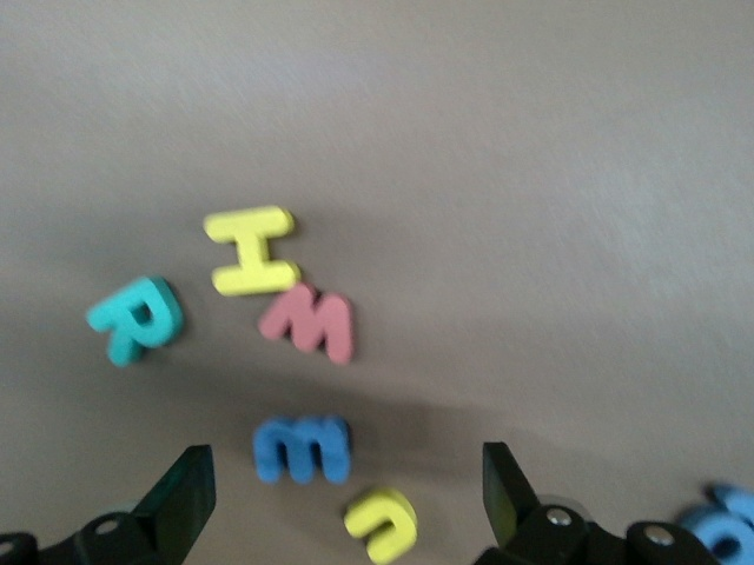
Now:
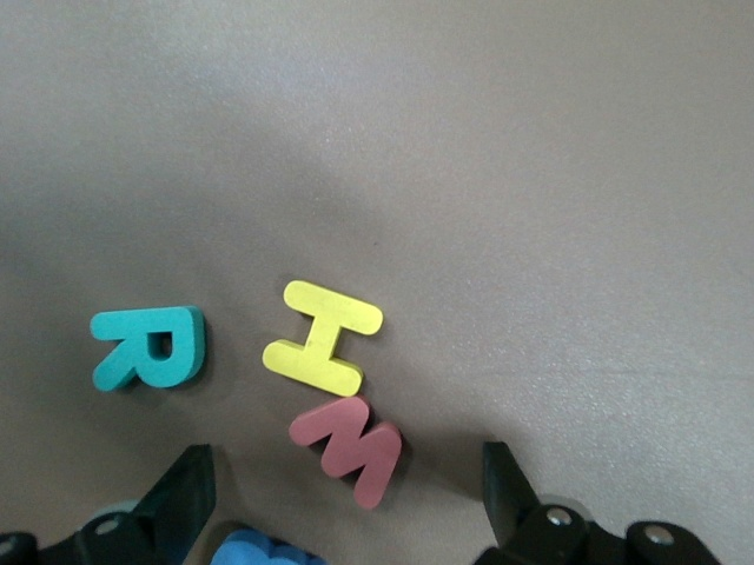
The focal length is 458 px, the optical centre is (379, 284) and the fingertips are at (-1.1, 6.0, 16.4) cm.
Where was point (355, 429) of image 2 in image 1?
[307, 309]
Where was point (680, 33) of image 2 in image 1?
out of view
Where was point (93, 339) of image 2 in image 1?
[95, 331]
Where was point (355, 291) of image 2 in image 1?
[257, 204]
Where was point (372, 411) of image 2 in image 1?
[317, 291]
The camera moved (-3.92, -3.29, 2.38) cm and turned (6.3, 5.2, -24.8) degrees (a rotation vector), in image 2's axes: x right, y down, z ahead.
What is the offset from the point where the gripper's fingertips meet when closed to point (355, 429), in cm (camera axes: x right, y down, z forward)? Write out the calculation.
In image 1: (307, 309)
Lens distortion: small
With the camera's turn undone = (307, 309) rotated by (-6.3, -5.2, 24.8) degrees = (249, 317)
Shift in y = 317 - 429 = -112 px
Pixels from centre = 317 - 284 = 33 px
Depth = (focal length * move down - pixels from centre * move ahead) / shift = (458 * (-3.29) - 33 * 2.38) / (-112) = (-1506.82 - 78.54) / (-112) = -1585.36 / (-112) = 14.2 cm
Right of the camera = (x - centre x) * depth / focal length = (355 - 379) * 14.2 / 458 = -0.7 cm
Down from the camera = (y - centre y) * depth / focal length = (429 - 284) * 14.2 / 458 = 4.5 cm
From the fingertips = (right, down, depth) - fingertips = (-0.7, 4.5, 14.2) - (-1.1, 6.0, 16.4) = (0.4, -1.5, -2.2) cm
Between the fingers? maybe
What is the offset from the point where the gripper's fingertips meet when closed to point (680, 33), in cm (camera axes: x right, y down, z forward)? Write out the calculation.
In image 1: out of view, so can't triangulate
Estimated depth: about 14.9 cm
Right of the camera: about 9.9 cm
Down from the camera: about -8.3 cm
From the fingertips = (right, down, depth) - fingertips = (9.9, -8.3, 14.9) - (-1.1, 6.0, 16.4) = (11.0, -14.3, -1.5) cm
Between the fingers? no
